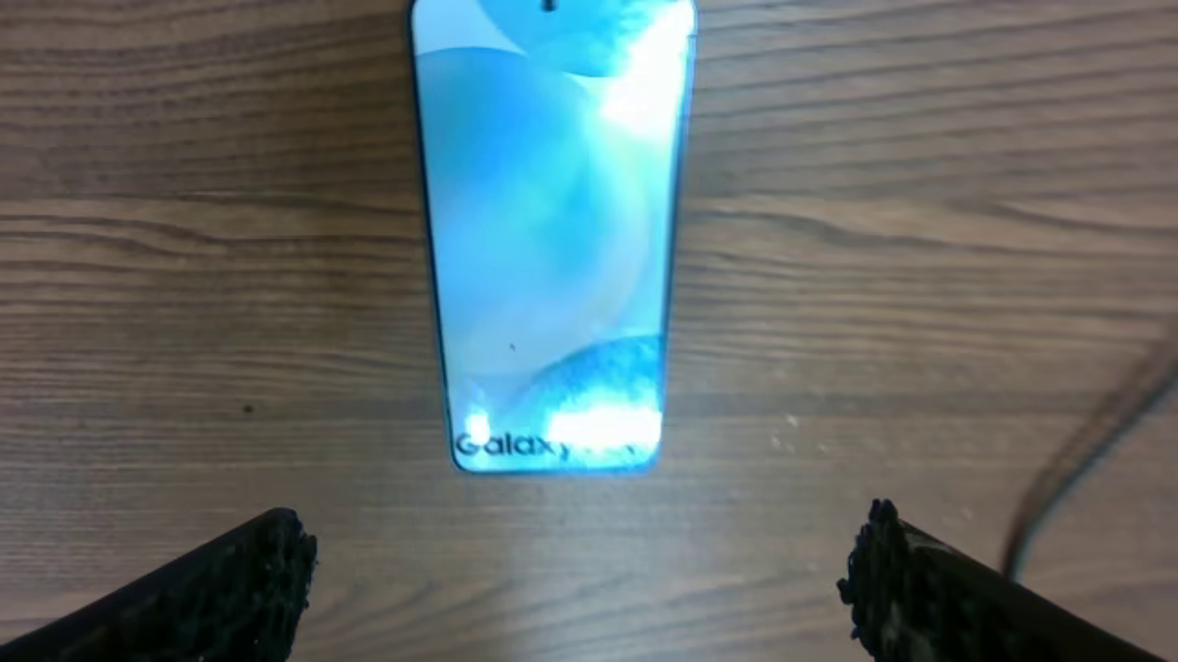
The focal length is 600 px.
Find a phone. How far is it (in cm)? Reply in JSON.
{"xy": [549, 76], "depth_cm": 16.2}
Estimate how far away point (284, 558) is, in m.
0.089
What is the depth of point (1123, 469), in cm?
24.7
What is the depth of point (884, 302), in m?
0.207
